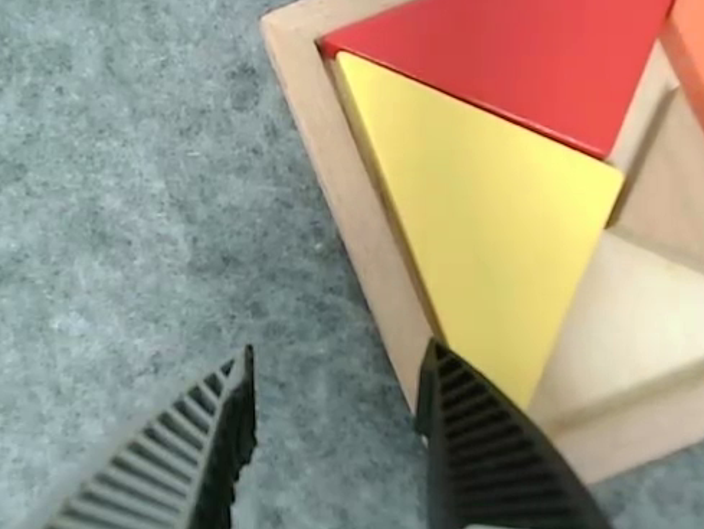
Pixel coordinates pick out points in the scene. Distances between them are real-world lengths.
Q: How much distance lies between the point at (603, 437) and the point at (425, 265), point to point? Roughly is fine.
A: About 0.05 m.
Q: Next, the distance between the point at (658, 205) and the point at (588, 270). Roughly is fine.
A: About 0.02 m.
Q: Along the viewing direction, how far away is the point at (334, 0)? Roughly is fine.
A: About 0.14 m.
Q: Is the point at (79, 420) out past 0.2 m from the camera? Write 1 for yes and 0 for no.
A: 0
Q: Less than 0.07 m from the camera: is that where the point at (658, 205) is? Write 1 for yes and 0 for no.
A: 0
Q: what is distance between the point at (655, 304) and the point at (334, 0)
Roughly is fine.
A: About 0.09 m.
